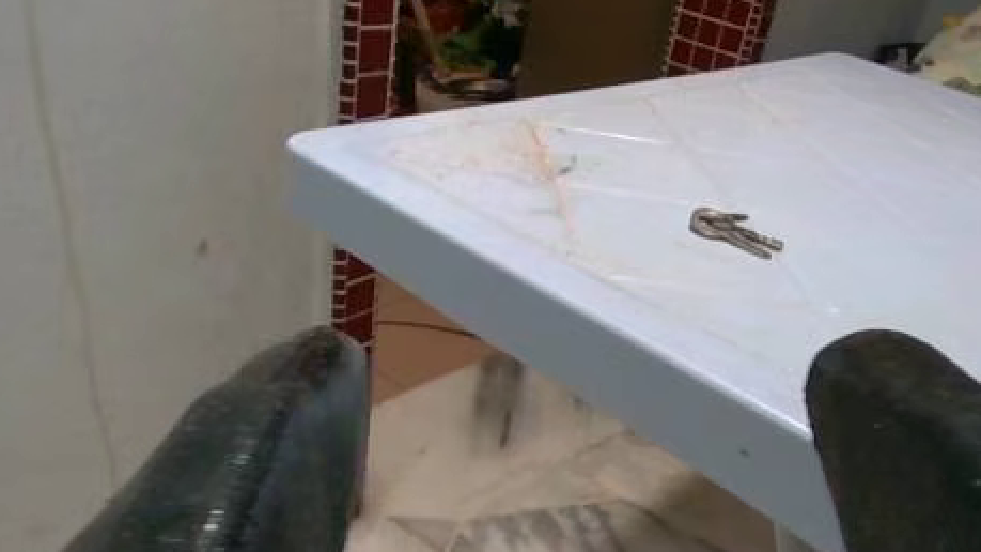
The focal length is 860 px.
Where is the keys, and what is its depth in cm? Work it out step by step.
Pixel: (734, 230)
Endpoints: (691, 215), (784, 247)
Span in pixels = sqrt((784 - 691)^2 + (247 - 215)^2) = 98 px
Physical span: about 5.2 cm
Depth = focal length * physical span / span in pixels = 860 * 5.2 / 98 = 45.6 cm
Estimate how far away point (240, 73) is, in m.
0.825
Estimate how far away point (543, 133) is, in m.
0.554
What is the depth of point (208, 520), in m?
0.062
